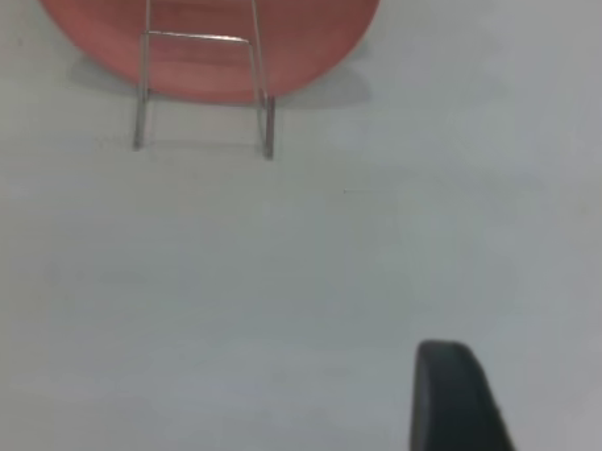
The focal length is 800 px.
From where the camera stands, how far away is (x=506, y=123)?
538 millimetres

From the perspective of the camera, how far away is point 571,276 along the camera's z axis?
487 mm

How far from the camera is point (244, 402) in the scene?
0.433m

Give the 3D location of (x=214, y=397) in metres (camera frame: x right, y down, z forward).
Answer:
(-0.047, 0.093, 0.434)

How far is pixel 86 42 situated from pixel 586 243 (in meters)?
0.331

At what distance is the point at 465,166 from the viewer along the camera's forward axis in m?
0.519

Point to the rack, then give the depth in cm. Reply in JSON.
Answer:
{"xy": [200, 37], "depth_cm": 51.2}

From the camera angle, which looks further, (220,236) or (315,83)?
(315,83)

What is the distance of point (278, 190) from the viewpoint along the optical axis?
499 millimetres

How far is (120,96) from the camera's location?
52.4cm

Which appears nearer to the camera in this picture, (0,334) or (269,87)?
(0,334)

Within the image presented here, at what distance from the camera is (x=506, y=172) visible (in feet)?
1.702

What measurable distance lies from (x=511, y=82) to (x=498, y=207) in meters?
0.101

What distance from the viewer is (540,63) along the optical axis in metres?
0.564

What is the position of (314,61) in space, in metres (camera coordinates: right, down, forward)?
(0.008, -0.104, 0.505)

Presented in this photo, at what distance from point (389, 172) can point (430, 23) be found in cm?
13.2

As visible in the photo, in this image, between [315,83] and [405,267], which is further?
[315,83]

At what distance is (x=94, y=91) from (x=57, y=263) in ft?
0.415
